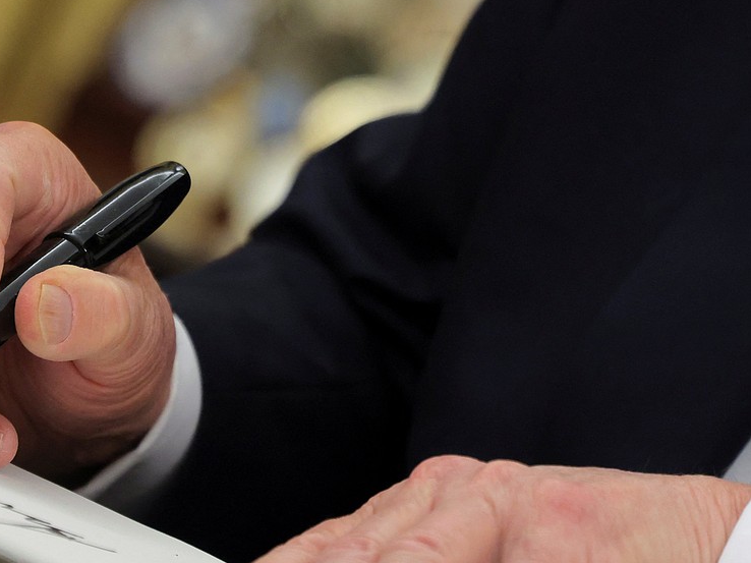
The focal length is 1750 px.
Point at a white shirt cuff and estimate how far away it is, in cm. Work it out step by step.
Pixel: (159, 439)
Edge pixels: (116, 510), (194, 349)
Span in pixels = √((194 − 116)² + (510 − 349)²) = 179 px
Physical span ≈ 6.1 cm
Distance = focal length × physical span ÷ span in pixels = 1750 × 6.1 ÷ 179 = 59.6 cm
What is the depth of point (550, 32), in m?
0.668
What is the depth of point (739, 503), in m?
0.454
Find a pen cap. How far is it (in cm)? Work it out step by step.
Pixel: (127, 213)
Edge pixels: (78, 246), (187, 171)
Span in pixels = √((187 − 78)² + (246 − 171)²) = 132 px
Physical span ≈ 3.9 cm
Distance = focal length × physical span ÷ span in pixels = 1750 × 3.9 ÷ 132 = 51.7 cm
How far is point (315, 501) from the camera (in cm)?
66.2
